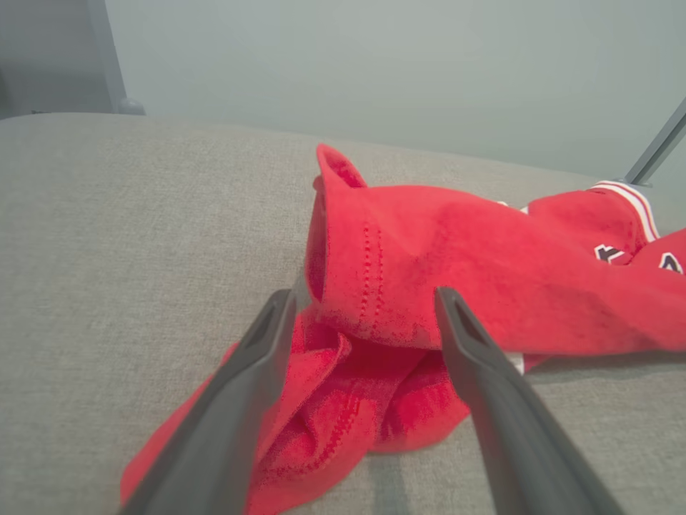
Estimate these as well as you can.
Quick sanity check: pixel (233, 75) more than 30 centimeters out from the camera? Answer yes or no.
yes
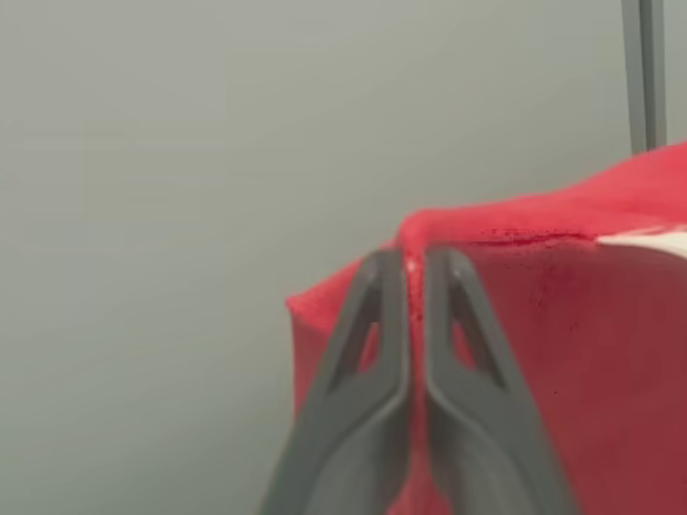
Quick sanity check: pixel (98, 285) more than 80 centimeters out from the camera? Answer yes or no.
no
